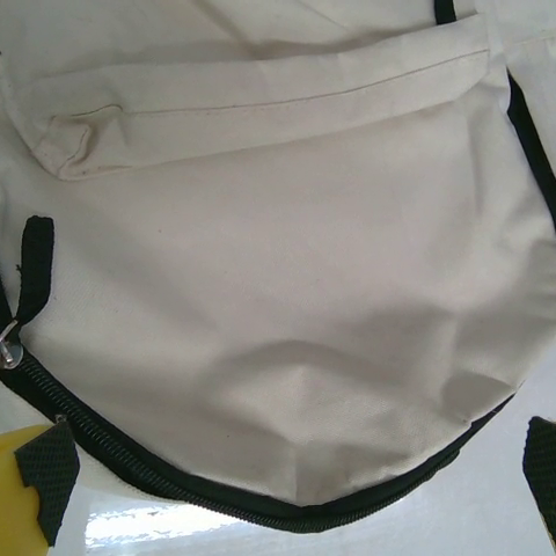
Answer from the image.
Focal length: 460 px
How far is it, along the gripper's heading, from the fingertips to the soft cream canvas backpack @ (290, 290)? A rough figure will do. 12 centimeters
